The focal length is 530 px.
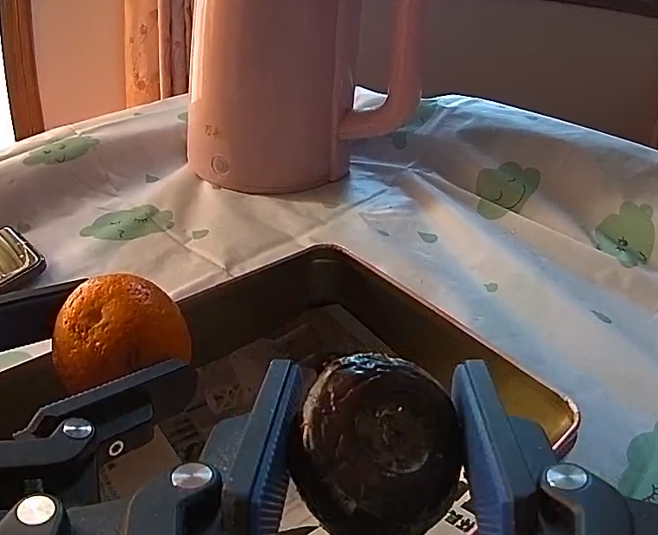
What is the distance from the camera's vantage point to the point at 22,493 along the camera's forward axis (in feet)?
0.32

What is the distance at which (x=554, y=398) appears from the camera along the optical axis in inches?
7.00

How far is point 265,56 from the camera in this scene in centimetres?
35.0

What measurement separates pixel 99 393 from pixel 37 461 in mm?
30

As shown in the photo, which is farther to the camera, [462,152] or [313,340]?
[462,152]

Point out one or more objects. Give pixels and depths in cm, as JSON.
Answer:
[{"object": "dark fruit", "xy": [378, 452], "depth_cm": 9.6}]

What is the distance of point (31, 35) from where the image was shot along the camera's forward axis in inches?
33.11

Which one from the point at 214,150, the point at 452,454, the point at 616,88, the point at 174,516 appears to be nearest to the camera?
the point at 174,516

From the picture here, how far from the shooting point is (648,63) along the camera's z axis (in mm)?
1716

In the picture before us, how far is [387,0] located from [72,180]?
998 mm

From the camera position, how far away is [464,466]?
0.10m

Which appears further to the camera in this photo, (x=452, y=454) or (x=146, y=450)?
(x=146, y=450)

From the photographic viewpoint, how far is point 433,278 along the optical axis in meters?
0.31

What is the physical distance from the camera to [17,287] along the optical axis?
0.954 feet

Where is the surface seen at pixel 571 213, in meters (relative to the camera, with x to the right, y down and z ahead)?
(0.172, -0.037, 0.349)

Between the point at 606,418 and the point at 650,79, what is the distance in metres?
2.11

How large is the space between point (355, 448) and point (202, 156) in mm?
348

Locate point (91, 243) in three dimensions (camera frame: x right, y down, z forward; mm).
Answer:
(-162, -15, 336)
